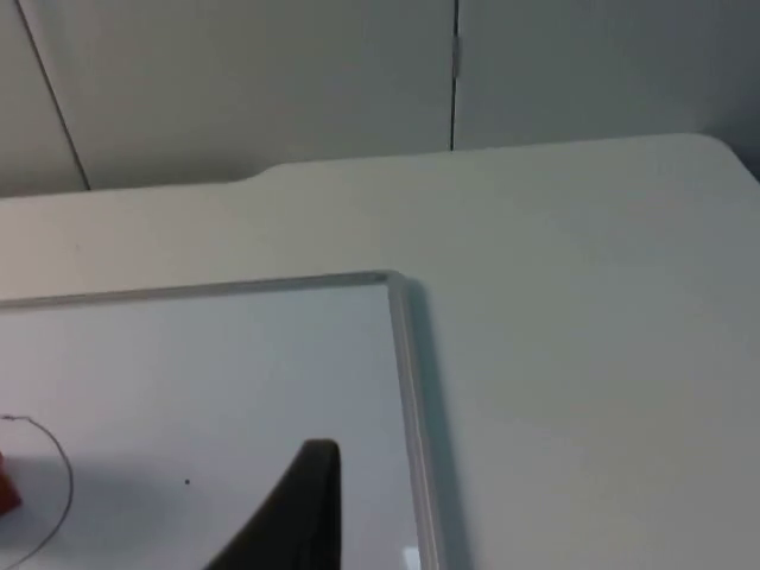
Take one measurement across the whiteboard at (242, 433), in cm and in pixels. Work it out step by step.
True size ≈ 25.2 cm
Endpoints: (65, 449), (420, 419)
Size in the image = √((420 − 65)² + (449 − 419)²) = 356 px
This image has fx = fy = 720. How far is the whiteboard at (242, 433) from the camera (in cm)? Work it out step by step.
Depth = focal length × true size / size in the image = 720 × 25.2 / 356 = 51.0 cm
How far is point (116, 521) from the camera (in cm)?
47.0
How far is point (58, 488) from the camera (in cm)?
49.1
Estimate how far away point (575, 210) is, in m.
0.715
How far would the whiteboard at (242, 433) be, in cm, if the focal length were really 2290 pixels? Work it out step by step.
Depth = focal length × true size / size in the image = 2290 × 25.2 / 356 = 162.1 cm
